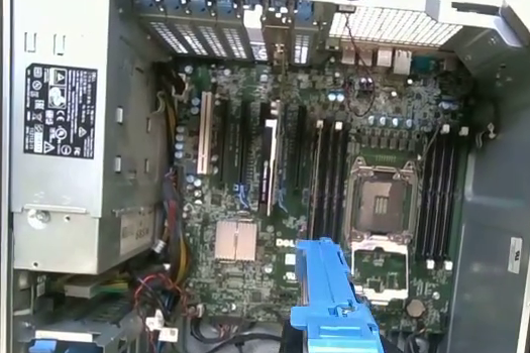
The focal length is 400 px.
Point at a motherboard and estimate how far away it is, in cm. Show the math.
Position in the image: (344, 153)
Endpoints: (180, 181), (460, 196)
Apparent size = √((460 - 180)² + (196 - 181)²) = 280 px
True size ≈ 31.0 cm
Depth = focal length × true size / apparent size = 400 × 31.0 / 280 = 44.3 cm
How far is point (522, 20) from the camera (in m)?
0.284
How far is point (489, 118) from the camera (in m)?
0.399
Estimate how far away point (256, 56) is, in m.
0.408
